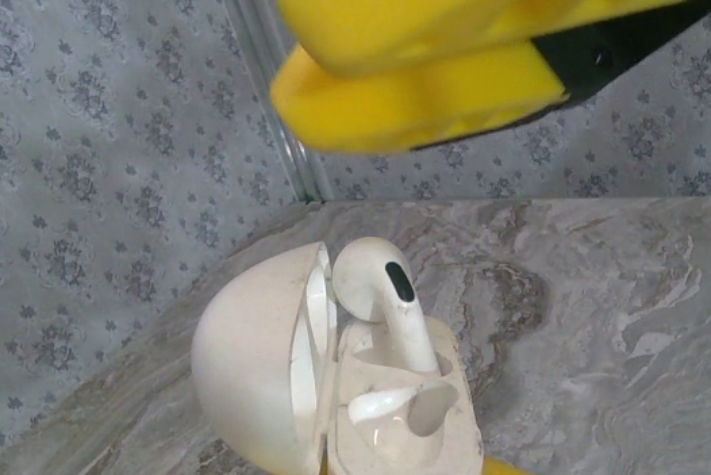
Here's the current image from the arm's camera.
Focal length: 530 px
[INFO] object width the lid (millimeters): 19
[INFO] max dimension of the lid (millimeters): 29
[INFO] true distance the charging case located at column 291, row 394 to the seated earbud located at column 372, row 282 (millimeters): 24
